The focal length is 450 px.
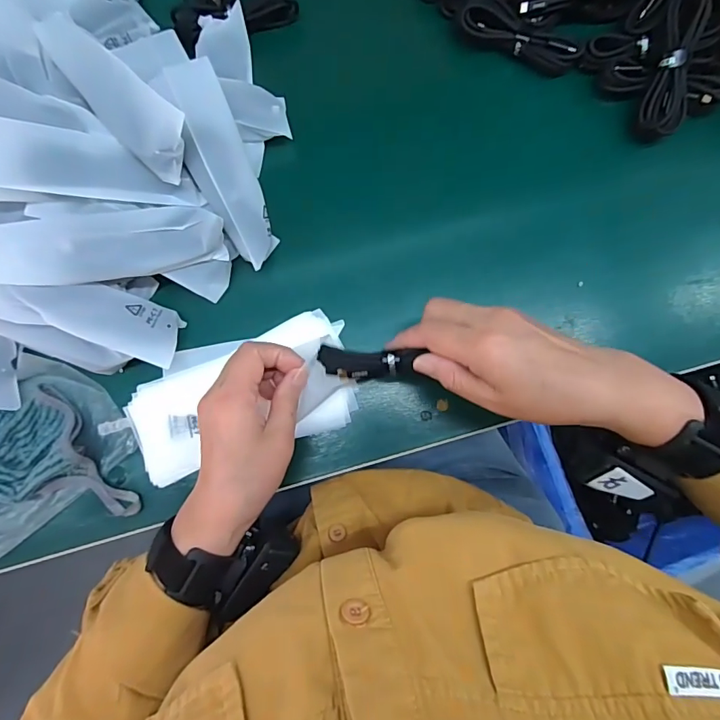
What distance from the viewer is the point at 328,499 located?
1.173 feet

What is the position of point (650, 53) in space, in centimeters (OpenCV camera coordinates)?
(25.1, -26.6, 37.4)

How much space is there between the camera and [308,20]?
406 millimetres

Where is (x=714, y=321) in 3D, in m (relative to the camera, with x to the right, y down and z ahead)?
(0.299, -0.034, 0.379)

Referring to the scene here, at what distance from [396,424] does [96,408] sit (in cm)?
24.8

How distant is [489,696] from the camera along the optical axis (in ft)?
0.596

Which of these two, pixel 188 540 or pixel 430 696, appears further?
pixel 188 540

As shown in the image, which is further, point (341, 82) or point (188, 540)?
point (341, 82)

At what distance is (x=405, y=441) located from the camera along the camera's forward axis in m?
0.371

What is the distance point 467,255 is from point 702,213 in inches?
8.21

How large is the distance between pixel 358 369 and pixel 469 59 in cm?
31.5

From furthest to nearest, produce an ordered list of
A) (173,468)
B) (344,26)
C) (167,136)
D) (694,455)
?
(344,26)
(173,468)
(167,136)
(694,455)

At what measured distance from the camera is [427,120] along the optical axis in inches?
16.05

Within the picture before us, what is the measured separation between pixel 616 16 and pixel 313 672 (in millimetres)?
548

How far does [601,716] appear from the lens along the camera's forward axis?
0.176m

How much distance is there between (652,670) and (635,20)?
0.478 metres

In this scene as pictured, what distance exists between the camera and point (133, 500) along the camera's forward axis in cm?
35.9

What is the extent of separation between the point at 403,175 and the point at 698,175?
0.268 m

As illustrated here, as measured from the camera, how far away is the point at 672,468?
0.941ft

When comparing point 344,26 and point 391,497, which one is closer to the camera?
point 391,497

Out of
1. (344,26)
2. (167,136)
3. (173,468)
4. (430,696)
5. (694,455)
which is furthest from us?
(344,26)

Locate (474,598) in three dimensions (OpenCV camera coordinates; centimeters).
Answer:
(5.3, 11.0, 21.4)

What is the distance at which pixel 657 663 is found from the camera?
177mm
